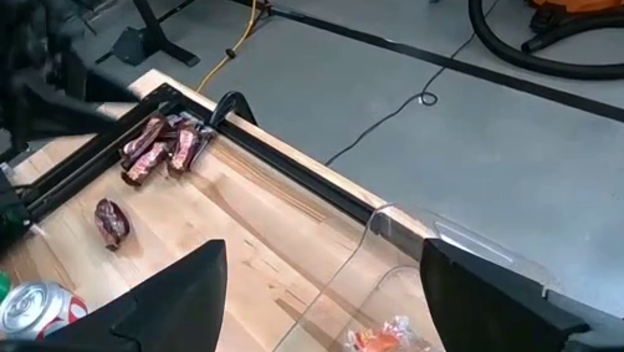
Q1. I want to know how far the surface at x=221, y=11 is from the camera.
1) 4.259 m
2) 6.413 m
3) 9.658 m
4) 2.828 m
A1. 4) 2.828 m

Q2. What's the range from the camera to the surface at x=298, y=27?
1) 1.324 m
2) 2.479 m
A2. 2) 2.479 m

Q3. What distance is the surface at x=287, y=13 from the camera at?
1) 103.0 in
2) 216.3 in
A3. 1) 103.0 in

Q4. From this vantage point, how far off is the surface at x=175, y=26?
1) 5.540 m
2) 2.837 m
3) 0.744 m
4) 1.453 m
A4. 2) 2.837 m

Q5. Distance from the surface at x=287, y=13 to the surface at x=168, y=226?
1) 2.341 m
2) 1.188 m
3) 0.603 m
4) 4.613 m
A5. 1) 2.341 m

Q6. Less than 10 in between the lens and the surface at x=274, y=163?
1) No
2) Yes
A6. 1) No

